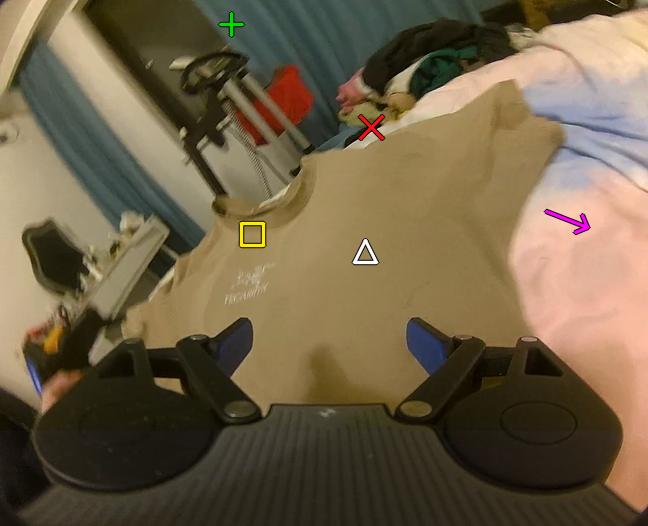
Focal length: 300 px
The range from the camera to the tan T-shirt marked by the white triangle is 25.7 cm.
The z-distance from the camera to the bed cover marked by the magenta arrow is 14.4 cm.
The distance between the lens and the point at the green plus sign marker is 102.5 cm.
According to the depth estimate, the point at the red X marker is 106.1 cm from the camera.
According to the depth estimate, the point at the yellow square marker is 42.2 cm from the camera.
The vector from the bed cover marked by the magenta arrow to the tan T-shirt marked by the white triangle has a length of 18.0 cm.
